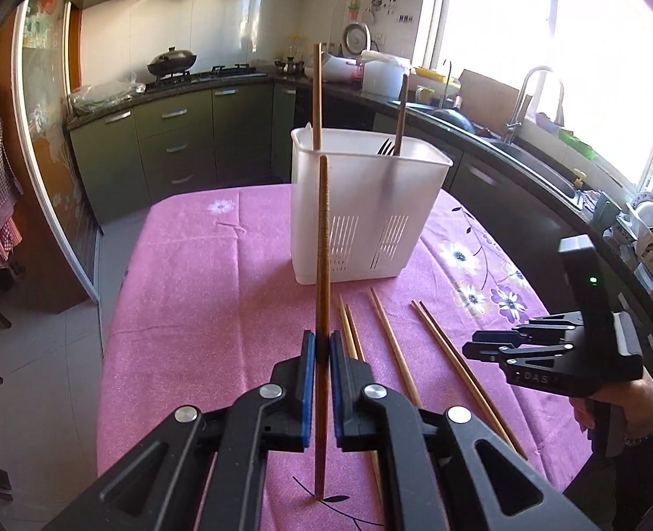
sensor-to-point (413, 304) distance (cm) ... 30.0
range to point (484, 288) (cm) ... 33.6
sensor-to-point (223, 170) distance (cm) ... 163.7
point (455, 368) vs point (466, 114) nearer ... point (455, 368)
